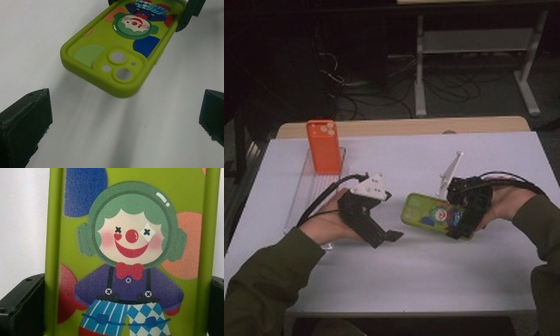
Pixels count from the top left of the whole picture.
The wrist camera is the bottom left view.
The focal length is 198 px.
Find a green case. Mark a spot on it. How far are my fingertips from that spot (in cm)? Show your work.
Where the fingertips would meet: at (120, 281), depth ≈ 11.2 cm
Green case: at (130, 270), depth ≈ 7.7 cm
Forward = object depth - fingertip depth = 7.7 - 11.2 = -3.5 cm
Right of the fingertips ≈ 0.1 cm
Down from the fingertips ≈ -0.6 cm
Straight-line distance = √(forward² + right² + down²) = √((-3.5)² + 0.1² + (-0.6)²) = 3.6 cm
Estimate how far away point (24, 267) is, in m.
0.17
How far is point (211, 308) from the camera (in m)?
0.08
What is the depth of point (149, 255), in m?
0.08
